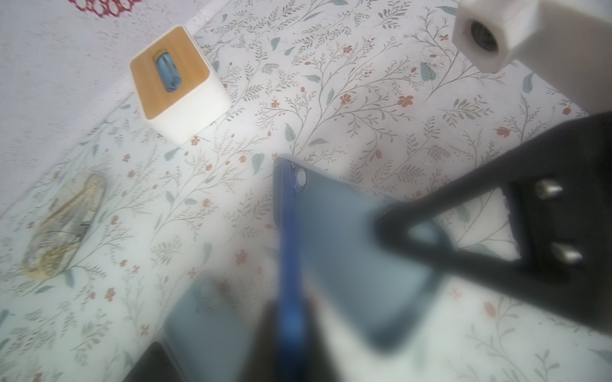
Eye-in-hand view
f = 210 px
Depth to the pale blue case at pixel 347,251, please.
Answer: In this image, the depth of the pale blue case at pixel 347,251 is roughly 5.3 in.
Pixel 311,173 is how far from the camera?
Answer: The estimated depth of pixel 311,173 from the camera is 6.1 in.
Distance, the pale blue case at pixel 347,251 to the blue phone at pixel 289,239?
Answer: The Euclidean distance from the pale blue case at pixel 347,251 to the blue phone at pixel 289,239 measures 2.3 in.
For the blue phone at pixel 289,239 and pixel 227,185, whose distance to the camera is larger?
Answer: Of the blue phone at pixel 289,239 and pixel 227,185, the one farther from the camera is pixel 227,185.
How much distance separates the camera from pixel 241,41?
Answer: The z-distance from the camera to pixel 241,41 is 16.3 in.
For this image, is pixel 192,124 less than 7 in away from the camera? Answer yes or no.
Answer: no
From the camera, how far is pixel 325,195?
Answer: Pixel 325,195 lies at roughly 5.8 in from the camera.
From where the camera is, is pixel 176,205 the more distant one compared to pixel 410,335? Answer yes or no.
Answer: yes
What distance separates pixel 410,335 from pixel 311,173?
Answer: The estimated distance from pixel 311,173 to pixel 410,335 is 4.1 in.
